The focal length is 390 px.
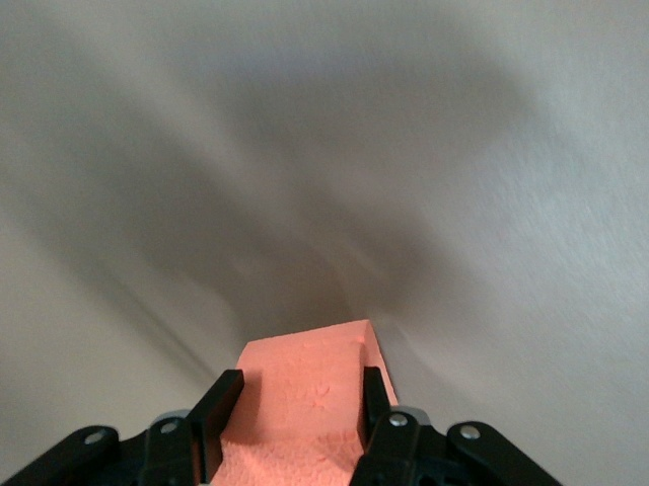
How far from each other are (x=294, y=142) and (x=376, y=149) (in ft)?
0.116

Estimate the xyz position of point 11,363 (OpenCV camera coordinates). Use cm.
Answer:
(-20.8, 7.9, 25.7)

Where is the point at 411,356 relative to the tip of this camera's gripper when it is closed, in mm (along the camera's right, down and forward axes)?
(50, -8, 18)

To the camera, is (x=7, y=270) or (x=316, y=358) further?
(x=7, y=270)

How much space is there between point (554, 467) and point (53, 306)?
0.281 m

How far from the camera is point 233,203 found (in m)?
0.183

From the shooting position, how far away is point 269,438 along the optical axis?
11.9cm

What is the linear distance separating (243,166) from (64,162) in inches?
4.01

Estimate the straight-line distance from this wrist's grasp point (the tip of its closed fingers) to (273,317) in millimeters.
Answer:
42

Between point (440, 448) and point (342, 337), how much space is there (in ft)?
0.187

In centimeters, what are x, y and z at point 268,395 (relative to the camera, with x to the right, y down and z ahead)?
(-2.1, 5.3, 13.8)

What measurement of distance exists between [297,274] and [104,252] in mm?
110

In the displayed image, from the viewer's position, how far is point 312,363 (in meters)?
0.147

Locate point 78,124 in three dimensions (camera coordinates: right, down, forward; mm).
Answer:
(-123, -60, 193)

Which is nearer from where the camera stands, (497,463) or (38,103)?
(497,463)

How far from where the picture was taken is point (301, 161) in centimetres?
16.9

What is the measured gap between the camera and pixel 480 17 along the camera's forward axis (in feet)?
0.451

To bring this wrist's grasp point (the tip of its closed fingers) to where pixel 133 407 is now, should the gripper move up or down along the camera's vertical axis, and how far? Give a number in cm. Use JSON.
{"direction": "down", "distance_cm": 4.0}

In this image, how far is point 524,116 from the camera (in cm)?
14.3

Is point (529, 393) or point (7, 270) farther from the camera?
point (7, 270)

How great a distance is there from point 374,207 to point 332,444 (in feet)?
0.306

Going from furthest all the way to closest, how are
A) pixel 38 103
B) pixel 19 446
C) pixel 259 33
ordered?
1. pixel 19 446
2. pixel 38 103
3. pixel 259 33

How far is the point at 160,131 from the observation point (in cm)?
18.2

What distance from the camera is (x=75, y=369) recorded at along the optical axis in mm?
242

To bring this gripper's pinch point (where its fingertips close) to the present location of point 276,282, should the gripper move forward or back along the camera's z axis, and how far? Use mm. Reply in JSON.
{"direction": "forward", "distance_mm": 26}

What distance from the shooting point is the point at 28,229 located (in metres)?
0.220

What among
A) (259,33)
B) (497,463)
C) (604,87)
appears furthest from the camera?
(259,33)
